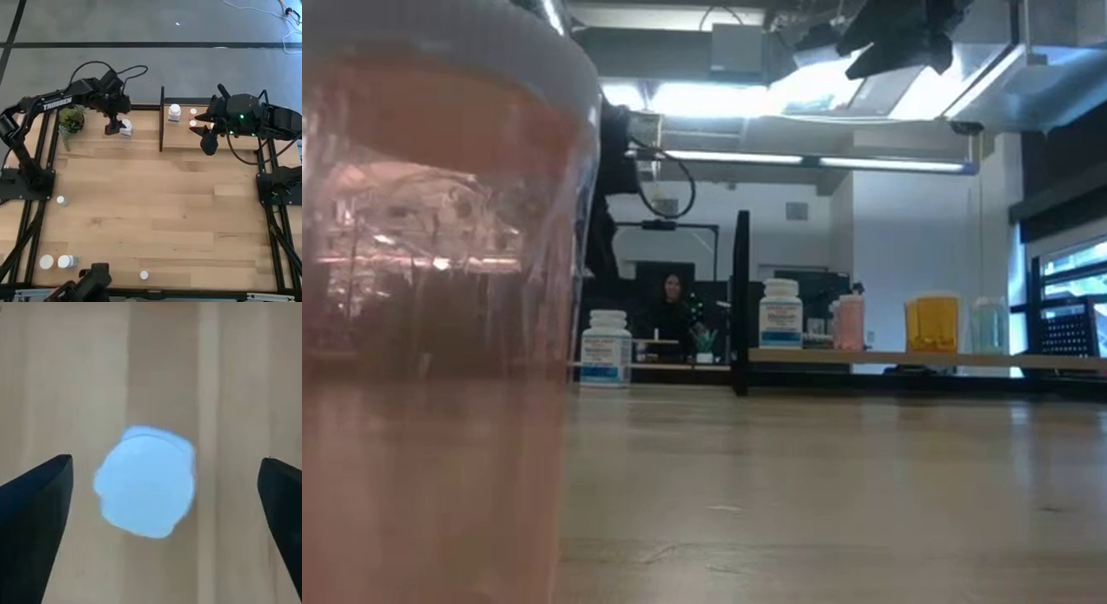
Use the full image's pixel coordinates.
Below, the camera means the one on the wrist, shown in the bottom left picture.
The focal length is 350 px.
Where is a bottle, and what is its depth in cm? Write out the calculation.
Location: (147, 480)
Opposite edges: (103, 462), (192, 500)
Size in the image = √((192 − 103)² + (500 − 462)²) = 97 px
True size ≈ 3.8 cm
Distance from the camera = focal length × true size / size in the image = 350 × 3.8 / 97 = 13.7 cm
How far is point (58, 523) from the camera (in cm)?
9.1
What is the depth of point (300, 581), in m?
0.084
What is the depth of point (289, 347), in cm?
22.8
